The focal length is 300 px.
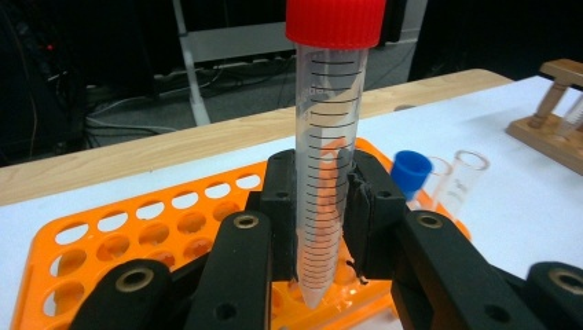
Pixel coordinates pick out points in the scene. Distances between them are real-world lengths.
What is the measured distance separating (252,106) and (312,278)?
1641 millimetres

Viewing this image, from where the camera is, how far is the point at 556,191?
27.9 cm

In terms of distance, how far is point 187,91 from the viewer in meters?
1.830

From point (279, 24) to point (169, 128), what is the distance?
31.47 inches

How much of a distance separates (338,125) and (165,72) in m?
2.139

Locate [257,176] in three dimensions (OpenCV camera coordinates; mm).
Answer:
(-26, 8, 225)

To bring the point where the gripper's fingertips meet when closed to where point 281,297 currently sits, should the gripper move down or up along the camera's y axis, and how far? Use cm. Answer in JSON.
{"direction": "down", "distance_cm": 5.9}

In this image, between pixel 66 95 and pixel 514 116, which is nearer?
pixel 514 116

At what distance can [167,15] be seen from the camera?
5.753 feet

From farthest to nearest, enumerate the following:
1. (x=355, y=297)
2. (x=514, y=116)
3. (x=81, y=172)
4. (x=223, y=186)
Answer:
(x=514, y=116)
(x=81, y=172)
(x=223, y=186)
(x=355, y=297)

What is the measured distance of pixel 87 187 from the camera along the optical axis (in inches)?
10.90

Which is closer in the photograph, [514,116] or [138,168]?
[138,168]

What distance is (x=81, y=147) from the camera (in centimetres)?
135.8

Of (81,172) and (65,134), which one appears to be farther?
(65,134)

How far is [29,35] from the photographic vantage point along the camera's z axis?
4.563ft

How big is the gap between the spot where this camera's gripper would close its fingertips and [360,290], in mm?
77

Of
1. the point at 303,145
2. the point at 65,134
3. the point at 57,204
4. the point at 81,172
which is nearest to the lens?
the point at 303,145

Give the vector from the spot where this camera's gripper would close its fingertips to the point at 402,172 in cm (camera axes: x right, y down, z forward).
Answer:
(3.6, -0.5, 1.0)

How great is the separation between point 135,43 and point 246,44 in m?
0.538

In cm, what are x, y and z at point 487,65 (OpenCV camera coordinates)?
(73.1, -37.5, 110.6)

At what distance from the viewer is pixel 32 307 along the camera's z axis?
0.476 feet

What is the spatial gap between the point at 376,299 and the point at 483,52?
4.135 ft

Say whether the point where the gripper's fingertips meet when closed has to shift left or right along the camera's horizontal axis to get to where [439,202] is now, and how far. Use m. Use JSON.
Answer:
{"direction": "right", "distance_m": 0.073}

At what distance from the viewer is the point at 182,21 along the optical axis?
4.493 ft

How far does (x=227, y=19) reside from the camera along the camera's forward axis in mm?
1720

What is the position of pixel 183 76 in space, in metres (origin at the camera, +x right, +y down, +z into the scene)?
(-0.723, -0.598, 1.991)

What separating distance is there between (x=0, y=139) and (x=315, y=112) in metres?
1.414
